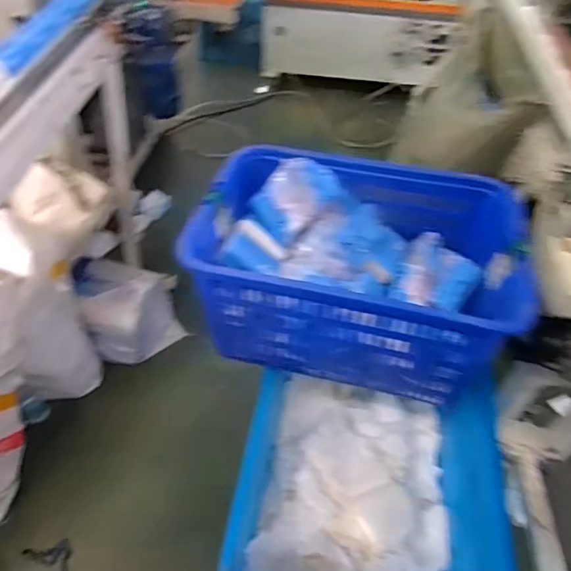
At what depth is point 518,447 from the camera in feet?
4.803

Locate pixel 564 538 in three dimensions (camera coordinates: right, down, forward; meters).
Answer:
(0.801, 0.725, 1.386)

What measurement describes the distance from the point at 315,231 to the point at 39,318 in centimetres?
87.7

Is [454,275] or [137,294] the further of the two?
[137,294]

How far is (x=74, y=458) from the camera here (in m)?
1.569

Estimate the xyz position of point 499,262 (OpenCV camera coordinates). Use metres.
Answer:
(0.481, -0.051, 1.085)

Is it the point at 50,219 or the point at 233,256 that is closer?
the point at 233,256

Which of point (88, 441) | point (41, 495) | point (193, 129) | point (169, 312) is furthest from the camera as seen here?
point (193, 129)

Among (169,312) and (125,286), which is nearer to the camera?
(125,286)

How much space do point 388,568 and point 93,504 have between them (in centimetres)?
87.4

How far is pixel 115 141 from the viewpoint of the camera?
5.309 ft

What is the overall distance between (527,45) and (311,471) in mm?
1532

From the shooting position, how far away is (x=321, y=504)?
129.9 cm

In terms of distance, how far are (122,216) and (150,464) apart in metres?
1.046

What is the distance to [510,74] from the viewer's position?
5.522 feet

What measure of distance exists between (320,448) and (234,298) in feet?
1.984

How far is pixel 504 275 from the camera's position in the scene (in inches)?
42.23

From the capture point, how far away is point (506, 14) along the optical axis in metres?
1.749

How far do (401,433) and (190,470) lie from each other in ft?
2.225

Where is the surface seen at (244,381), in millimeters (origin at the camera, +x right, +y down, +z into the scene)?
(-147, 343, 1732)

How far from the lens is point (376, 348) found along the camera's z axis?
1.039m

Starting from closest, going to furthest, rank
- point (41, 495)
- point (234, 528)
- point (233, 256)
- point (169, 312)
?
point (234, 528), point (233, 256), point (41, 495), point (169, 312)

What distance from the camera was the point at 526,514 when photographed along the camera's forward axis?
1.345m
